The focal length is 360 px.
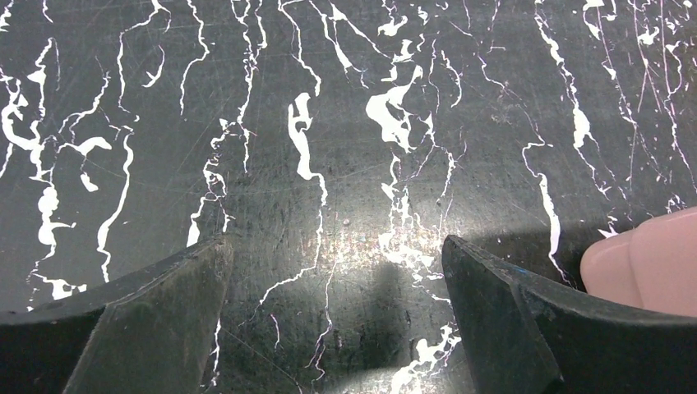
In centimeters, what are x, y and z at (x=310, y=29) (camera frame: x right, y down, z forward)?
(-2.0, -10.5, 21.7)

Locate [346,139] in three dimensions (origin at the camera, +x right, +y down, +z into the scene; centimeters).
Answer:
(0.2, -3.5, 20.2)

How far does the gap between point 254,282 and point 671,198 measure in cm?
25.7

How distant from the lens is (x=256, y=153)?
0.193m

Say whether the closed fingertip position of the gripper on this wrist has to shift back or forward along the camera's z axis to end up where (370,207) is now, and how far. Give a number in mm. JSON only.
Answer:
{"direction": "forward", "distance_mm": 44}

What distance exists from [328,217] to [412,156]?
61 millimetres

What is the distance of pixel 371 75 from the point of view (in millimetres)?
214

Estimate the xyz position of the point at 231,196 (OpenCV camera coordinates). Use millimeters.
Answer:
(-58, -2, 185)

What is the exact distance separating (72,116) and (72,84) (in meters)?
0.020

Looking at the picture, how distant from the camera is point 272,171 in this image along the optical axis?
19.1 cm

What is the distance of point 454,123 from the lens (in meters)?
0.213

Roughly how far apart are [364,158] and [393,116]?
0.032m

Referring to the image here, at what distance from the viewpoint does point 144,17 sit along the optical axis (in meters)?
0.205

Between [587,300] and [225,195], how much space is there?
158 millimetres

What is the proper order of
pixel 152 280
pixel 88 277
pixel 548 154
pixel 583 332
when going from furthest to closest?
pixel 548 154
pixel 88 277
pixel 152 280
pixel 583 332

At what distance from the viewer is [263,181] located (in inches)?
7.45

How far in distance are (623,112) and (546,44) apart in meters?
0.067

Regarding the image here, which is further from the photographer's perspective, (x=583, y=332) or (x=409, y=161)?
(x=409, y=161)

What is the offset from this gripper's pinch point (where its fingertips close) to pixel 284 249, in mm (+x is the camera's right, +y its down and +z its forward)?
(-27, 7, 32)

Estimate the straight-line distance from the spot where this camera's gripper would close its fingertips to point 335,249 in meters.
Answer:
0.037

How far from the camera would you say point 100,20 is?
7.90 inches

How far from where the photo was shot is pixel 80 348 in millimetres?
64

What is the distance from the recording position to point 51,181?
17.5cm

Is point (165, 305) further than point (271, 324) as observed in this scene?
No

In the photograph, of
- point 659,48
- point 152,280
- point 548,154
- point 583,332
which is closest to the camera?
point 583,332

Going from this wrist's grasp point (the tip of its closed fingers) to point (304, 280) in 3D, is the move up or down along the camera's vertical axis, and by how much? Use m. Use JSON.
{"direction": "down", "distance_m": 0.023}

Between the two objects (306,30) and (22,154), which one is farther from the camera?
(306,30)
